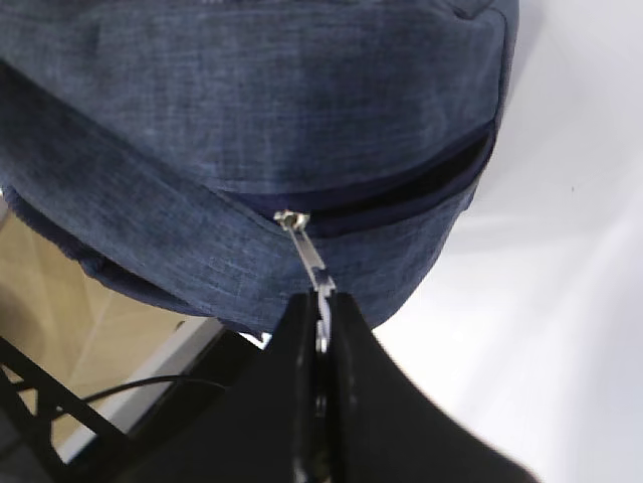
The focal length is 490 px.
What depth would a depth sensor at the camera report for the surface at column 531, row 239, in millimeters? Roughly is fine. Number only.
308
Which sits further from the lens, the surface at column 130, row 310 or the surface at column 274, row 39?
surface at column 130, row 310
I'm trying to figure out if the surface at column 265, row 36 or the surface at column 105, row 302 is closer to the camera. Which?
surface at column 265, row 36
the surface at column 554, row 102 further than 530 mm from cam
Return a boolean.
false
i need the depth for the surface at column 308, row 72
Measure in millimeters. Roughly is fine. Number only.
148
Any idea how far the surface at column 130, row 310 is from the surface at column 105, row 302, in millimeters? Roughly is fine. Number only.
74
